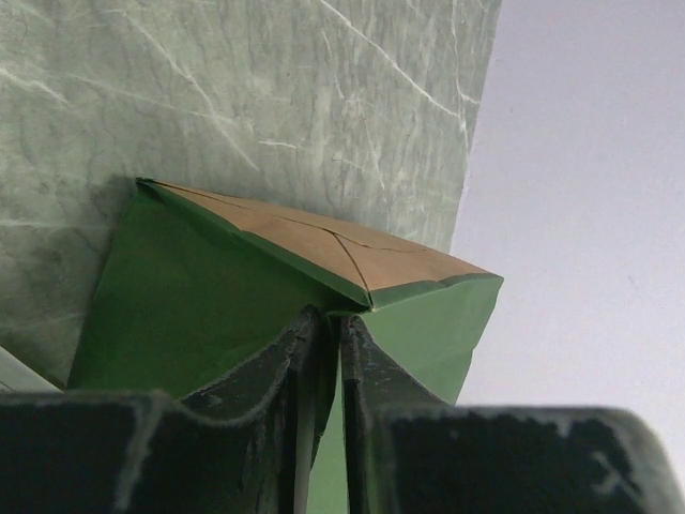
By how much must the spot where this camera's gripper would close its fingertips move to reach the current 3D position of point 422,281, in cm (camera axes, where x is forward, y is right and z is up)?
(3.4, 3.6, 0.9)

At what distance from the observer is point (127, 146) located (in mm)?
174

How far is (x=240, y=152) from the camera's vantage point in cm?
22.6

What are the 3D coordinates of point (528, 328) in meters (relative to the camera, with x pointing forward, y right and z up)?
(0.590, 0.240, -0.092)

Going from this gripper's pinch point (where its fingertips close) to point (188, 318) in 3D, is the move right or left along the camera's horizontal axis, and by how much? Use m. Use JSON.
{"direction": "left", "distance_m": 0.048}

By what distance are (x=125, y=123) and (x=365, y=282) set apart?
10.7 cm

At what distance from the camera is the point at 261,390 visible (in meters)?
0.081

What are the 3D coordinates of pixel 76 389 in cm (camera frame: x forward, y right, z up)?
(18.1, -10.4, -5.2)

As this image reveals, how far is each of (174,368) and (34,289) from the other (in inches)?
2.27

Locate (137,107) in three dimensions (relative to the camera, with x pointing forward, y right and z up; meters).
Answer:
(0.172, -0.076, 0.056)

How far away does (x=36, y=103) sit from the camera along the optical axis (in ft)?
0.472

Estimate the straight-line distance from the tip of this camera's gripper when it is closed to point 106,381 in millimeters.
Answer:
91

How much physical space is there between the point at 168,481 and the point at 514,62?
53.7 cm

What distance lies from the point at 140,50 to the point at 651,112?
0.463 meters

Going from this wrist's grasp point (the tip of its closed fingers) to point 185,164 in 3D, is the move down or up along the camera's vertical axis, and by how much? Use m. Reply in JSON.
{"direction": "up", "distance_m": 0.058}

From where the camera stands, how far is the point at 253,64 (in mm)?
213

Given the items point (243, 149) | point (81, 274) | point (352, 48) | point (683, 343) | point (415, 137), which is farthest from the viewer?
point (683, 343)

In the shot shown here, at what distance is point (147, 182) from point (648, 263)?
51.1cm

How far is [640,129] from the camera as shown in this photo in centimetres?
44.7

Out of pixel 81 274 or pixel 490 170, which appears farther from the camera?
pixel 490 170

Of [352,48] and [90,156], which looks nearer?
[90,156]

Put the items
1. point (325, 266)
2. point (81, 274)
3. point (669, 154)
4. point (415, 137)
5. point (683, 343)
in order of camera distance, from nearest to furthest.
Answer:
point (325, 266)
point (81, 274)
point (415, 137)
point (669, 154)
point (683, 343)

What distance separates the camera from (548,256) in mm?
542

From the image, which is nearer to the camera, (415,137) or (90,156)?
(90,156)

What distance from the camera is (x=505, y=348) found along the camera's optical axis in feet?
2.032

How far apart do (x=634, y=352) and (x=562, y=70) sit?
0.331 meters

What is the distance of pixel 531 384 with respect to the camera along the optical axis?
0.619 meters
